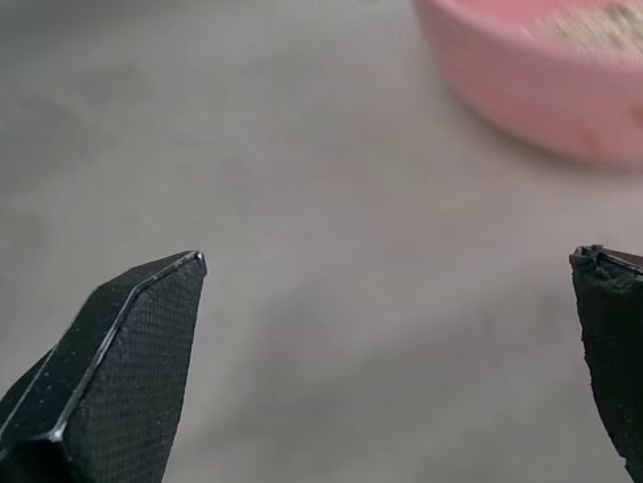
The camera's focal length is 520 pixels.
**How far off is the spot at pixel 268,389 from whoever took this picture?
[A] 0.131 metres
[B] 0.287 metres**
A

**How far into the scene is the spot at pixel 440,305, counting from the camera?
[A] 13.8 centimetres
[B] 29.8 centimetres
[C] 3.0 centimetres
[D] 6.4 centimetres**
A

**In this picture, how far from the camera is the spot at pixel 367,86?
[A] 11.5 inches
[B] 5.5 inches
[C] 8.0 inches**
C

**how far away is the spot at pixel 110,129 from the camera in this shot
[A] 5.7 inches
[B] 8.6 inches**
B

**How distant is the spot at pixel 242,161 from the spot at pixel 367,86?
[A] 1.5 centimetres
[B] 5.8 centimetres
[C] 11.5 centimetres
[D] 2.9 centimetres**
B

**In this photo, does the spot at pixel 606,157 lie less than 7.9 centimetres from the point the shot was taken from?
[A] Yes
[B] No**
B

